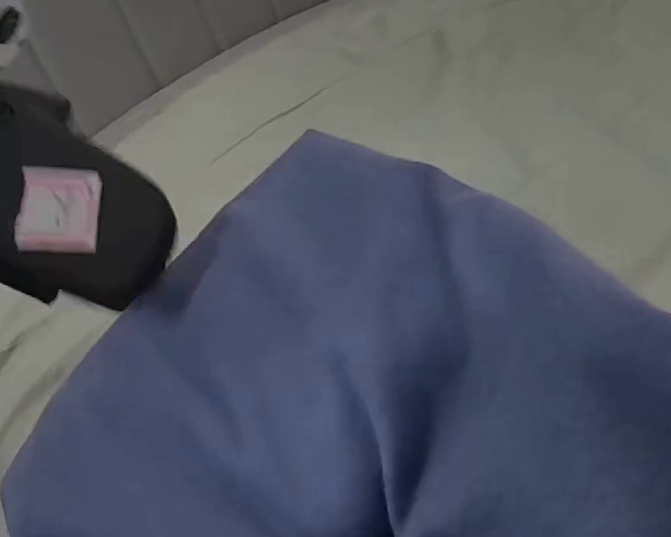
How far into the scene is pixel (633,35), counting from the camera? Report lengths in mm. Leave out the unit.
303
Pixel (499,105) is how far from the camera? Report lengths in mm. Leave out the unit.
254
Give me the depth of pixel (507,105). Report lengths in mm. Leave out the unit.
250
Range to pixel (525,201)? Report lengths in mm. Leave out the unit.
179
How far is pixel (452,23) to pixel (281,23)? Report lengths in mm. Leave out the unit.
553
